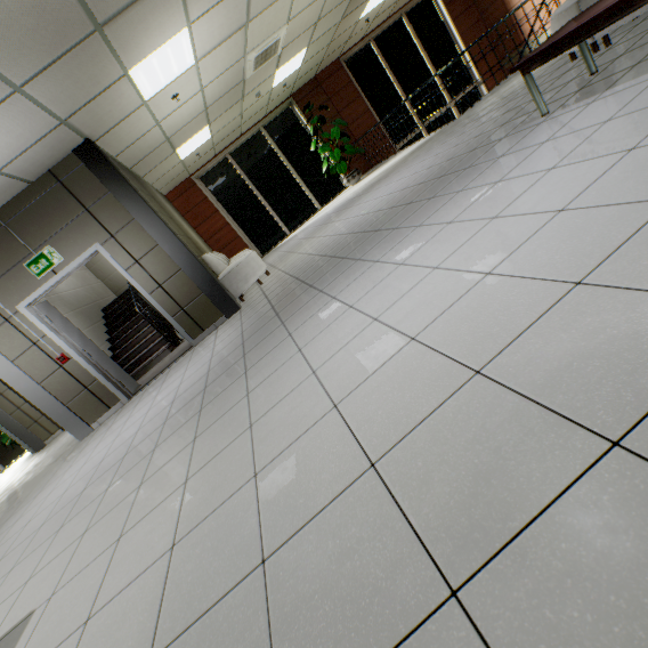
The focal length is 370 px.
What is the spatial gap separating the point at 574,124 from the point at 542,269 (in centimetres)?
195

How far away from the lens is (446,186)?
3.74m

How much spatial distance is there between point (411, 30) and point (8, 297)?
44.9 feet

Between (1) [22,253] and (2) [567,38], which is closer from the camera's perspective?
(2) [567,38]

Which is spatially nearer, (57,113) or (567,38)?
(567,38)

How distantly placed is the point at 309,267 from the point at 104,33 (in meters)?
3.33

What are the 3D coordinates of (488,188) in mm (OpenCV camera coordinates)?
(1281, -1051, 2827)

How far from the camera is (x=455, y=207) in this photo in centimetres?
300

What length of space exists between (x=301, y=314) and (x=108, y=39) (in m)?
3.62

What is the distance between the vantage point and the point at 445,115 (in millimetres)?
12901

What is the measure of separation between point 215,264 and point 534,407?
6.72 m

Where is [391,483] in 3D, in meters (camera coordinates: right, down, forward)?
(0.22, 0.51, 1.17)

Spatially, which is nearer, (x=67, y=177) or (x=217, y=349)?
(x=217, y=349)

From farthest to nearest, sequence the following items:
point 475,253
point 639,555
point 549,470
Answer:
1. point 475,253
2. point 549,470
3. point 639,555

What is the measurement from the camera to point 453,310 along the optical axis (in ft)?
5.74

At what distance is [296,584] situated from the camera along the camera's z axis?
1104 mm

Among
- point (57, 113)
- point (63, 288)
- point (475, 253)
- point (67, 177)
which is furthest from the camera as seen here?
point (63, 288)

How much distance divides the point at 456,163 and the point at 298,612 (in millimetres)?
4529

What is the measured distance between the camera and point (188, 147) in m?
8.83

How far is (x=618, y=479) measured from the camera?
30.7 inches

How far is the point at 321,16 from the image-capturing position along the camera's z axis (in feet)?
24.7

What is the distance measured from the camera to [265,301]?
5.29m

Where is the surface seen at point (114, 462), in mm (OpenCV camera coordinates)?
(-2068, 1368, 3621)
